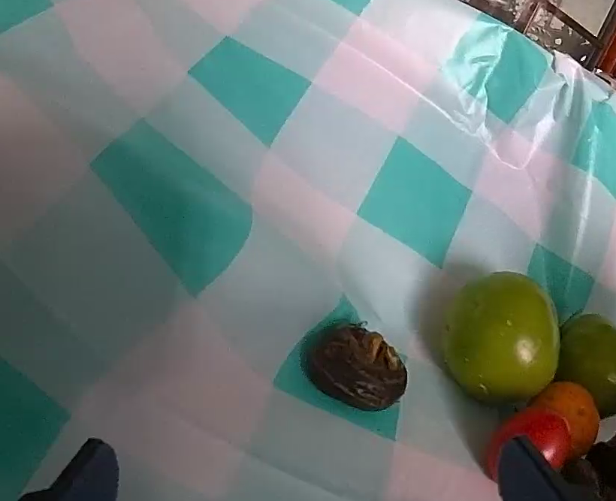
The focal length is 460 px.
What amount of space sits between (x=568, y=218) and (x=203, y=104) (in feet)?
0.743

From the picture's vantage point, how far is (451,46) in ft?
0.833

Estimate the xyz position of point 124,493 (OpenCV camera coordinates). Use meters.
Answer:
(-0.058, 0.074, 0.122)

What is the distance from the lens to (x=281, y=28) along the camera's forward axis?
250mm

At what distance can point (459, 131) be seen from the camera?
0.267 meters

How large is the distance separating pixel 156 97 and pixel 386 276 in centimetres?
14.4

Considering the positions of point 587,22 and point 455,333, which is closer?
point 455,333

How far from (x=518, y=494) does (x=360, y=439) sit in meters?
0.092

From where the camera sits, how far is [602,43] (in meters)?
1.163

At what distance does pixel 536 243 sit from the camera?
27.2 cm

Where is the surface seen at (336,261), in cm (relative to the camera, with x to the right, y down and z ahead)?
(1.4, 0.5, 23.0)

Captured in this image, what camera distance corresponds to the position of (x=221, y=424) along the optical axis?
0.512 feet

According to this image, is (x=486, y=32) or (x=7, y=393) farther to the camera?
(x=486, y=32)

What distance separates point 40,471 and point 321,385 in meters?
0.114

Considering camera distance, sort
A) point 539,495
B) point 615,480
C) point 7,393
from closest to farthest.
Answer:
point 539,495 → point 7,393 → point 615,480

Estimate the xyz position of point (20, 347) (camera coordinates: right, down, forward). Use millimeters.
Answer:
(-83, 25, 113)

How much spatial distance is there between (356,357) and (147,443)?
3.45 inches

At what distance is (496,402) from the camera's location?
0.663 feet

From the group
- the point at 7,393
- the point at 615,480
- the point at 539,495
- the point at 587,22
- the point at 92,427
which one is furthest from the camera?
the point at 587,22

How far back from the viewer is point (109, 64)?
0.154 m

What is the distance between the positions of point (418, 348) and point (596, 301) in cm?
14.2

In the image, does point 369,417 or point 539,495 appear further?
point 369,417

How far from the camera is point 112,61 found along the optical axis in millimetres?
157
